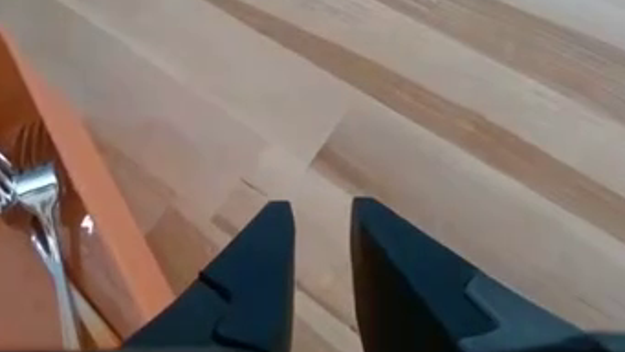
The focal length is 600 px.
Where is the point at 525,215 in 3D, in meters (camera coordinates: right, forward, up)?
(0.086, 0.253, -0.015)

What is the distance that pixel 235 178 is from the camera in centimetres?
28.0

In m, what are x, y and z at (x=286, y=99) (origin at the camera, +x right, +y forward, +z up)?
(-0.013, 0.286, 0.037)

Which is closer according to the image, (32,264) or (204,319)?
(204,319)

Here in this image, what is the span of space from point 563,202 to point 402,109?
0.08 m

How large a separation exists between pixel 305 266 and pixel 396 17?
127 millimetres

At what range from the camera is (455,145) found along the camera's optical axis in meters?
0.27

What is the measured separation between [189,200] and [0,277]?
0.10 m

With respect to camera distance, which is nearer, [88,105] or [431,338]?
[431,338]

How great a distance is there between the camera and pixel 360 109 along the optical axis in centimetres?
27.8

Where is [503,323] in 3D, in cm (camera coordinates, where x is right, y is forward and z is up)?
(2.0, 6.5, -1.5)

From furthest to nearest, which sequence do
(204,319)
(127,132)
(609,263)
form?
(127,132) > (609,263) > (204,319)

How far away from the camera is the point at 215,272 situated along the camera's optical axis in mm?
75

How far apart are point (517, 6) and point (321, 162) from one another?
116 mm

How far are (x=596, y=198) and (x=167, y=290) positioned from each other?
0.604 feet

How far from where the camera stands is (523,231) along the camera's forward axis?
252 mm

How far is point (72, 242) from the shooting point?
281 mm

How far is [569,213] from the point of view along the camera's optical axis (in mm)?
251

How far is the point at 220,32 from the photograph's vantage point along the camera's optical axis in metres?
0.30

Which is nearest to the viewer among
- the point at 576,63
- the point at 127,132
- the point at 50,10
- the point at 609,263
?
the point at 609,263

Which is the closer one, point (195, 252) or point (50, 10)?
point (195, 252)

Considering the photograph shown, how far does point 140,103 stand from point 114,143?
0.02 metres

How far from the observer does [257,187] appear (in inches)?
10.88
